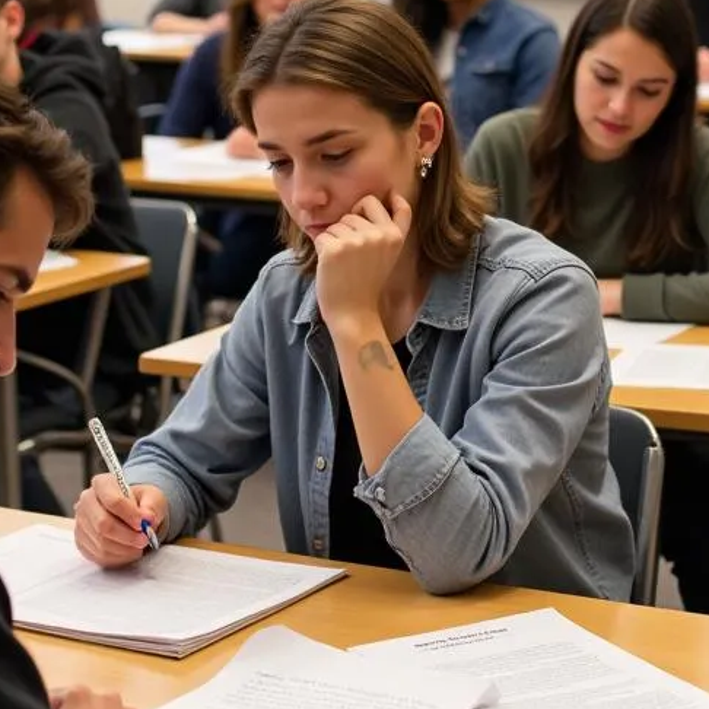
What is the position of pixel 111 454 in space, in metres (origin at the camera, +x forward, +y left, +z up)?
(2.07, 0.26, -0.10)

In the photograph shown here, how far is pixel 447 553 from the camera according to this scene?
1870 millimetres

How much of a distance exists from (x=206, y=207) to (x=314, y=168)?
2.58m

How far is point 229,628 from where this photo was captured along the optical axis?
5.97ft

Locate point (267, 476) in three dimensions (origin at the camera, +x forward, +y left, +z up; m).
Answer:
(4.33, 0.19, -0.27)

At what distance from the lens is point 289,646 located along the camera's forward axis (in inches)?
69.0

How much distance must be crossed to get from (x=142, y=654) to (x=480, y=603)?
334mm

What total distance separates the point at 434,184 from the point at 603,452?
1.14 feet

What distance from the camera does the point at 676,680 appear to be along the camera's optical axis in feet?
5.57

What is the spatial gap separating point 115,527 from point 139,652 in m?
0.24

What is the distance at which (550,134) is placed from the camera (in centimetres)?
325

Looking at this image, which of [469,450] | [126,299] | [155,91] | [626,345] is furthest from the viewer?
[155,91]

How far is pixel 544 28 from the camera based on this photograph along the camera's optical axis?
504 centimetres

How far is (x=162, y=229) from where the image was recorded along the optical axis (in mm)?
3780

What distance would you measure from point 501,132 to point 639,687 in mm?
1771

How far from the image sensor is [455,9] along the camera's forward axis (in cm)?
516

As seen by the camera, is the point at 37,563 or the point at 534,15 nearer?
the point at 37,563

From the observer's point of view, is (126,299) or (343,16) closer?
(343,16)

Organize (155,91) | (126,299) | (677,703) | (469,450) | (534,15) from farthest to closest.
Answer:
(155,91)
(534,15)
(126,299)
(469,450)
(677,703)

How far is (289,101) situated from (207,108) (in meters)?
3.27

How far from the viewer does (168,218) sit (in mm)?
3778

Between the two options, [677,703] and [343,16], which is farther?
[343,16]

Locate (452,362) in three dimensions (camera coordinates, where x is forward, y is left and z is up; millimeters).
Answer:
(2095, -107, -9)
